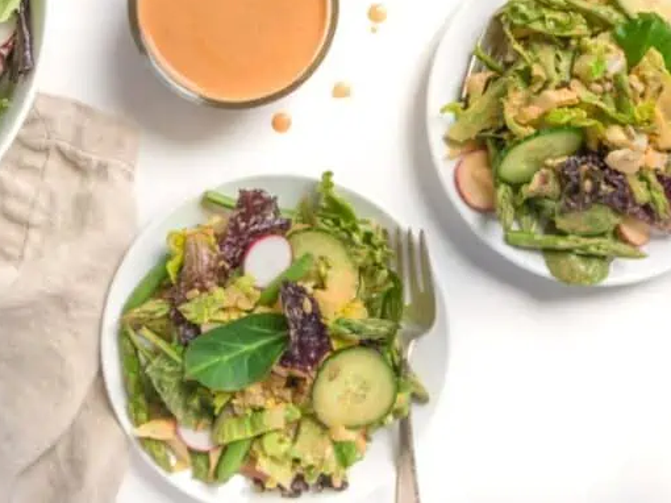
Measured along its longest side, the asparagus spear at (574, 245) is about 7 centimeters.
